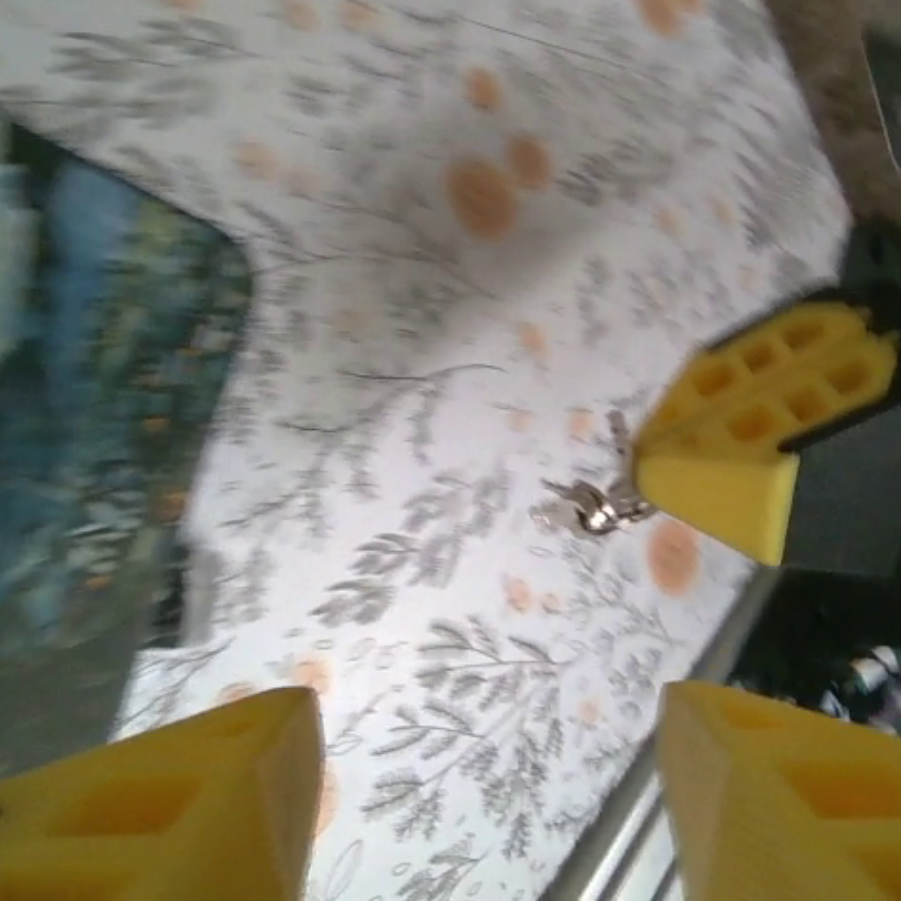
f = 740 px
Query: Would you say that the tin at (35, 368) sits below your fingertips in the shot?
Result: No.
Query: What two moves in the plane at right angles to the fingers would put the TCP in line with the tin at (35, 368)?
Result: I'd say 95 millimeters left and 19 millimeters up.
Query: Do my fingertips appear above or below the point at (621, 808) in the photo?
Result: The fingertips appear above the point at (621, 808) in the photo.
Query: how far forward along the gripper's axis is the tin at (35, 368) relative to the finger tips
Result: The tin at (35, 368) is 75 millimeters ahead.
